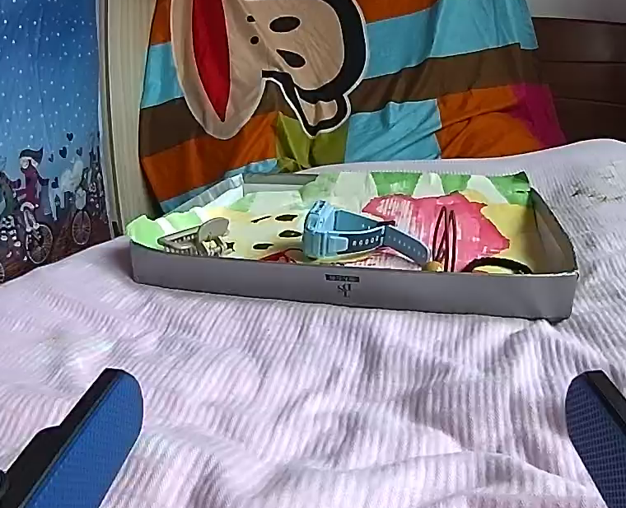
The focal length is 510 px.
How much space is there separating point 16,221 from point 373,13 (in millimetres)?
1258

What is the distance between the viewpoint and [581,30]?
4.807 ft

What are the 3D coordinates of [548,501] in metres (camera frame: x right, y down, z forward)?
(0.088, 0.097, 0.163)

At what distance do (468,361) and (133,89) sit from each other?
1461mm

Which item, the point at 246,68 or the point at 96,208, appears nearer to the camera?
the point at 96,208

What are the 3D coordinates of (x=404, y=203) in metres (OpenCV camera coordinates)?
(0.098, -0.053, 0.534)

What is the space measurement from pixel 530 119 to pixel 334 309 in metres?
1.345

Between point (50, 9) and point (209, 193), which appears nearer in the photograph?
point (209, 193)

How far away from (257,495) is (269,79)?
1438 mm

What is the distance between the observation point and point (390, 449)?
0.230 metres

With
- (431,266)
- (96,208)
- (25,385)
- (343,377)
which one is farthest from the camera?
(96,208)

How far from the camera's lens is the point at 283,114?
1457 mm

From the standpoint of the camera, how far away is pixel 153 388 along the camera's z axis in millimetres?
265

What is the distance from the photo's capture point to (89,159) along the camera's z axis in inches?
47.74

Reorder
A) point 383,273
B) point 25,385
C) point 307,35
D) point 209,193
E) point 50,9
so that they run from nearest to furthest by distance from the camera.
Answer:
1. point 25,385
2. point 383,273
3. point 209,193
4. point 50,9
5. point 307,35

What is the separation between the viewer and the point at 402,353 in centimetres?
29.5

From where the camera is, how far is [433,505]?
177mm

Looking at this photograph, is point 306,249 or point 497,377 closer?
point 497,377

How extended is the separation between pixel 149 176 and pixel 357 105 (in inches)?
27.12

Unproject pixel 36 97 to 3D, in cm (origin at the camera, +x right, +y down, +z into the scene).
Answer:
(-64.1, -34.7, 100.0)

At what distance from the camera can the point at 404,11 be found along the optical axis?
1.517 metres

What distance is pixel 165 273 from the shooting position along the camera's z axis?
1.258ft

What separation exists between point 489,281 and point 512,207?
8.39 inches
